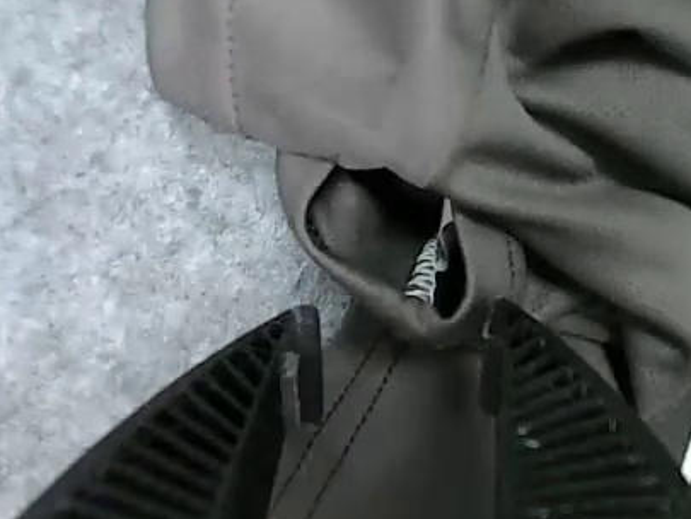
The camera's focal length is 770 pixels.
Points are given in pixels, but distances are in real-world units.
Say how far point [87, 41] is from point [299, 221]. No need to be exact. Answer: 5 centimetres
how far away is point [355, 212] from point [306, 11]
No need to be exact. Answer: 4 centimetres
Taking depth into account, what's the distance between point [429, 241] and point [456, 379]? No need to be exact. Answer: 3 centimetres
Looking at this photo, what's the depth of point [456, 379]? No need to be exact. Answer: 16 centimetres
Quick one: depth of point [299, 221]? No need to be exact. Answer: 14 centimetres
